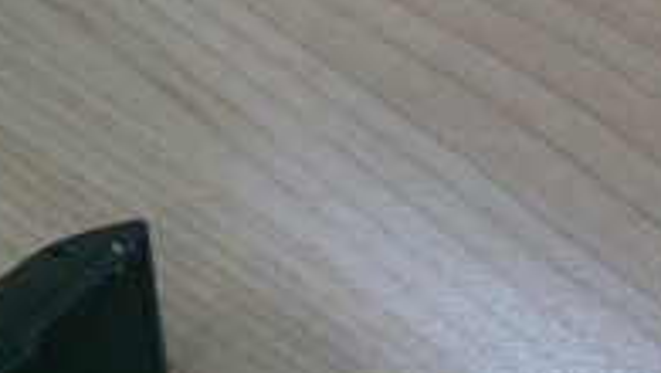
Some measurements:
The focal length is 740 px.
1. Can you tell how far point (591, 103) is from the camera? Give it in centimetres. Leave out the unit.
11.2
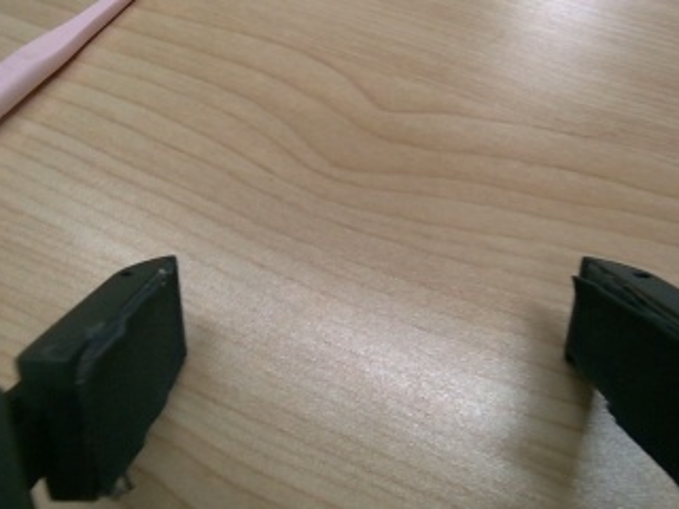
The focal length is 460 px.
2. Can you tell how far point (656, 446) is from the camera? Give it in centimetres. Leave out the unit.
7.1
